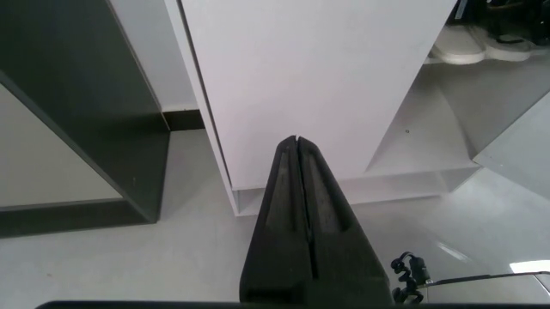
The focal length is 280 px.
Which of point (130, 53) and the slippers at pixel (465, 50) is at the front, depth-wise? The slippers at pixel (465, 50)
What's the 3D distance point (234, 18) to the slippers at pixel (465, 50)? 0.308 m
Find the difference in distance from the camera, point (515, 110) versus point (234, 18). 0.184 m
